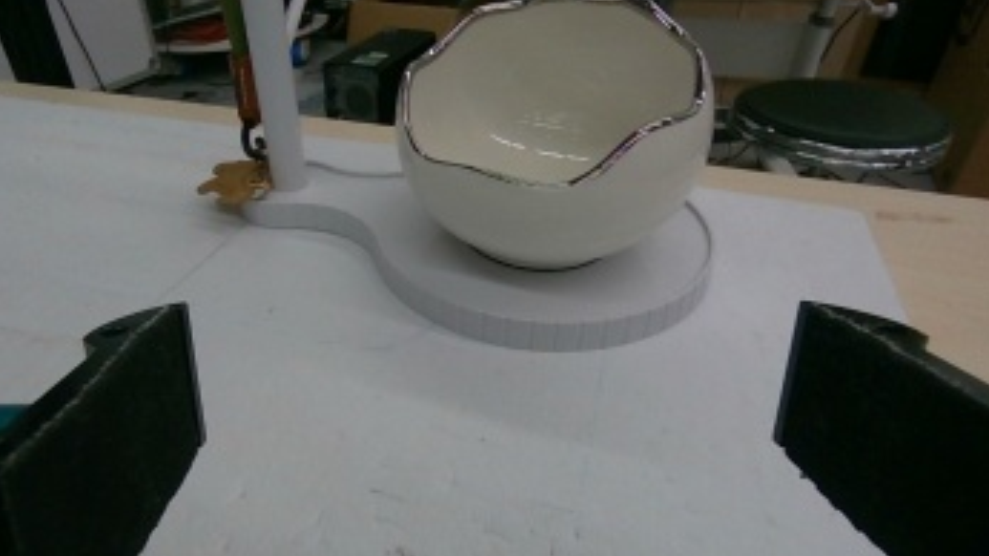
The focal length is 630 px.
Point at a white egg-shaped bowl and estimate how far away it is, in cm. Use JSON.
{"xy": [560, 118], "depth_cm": 31.1}
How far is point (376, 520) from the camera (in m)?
0.20
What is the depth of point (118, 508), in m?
0.07
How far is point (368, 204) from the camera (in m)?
0.33
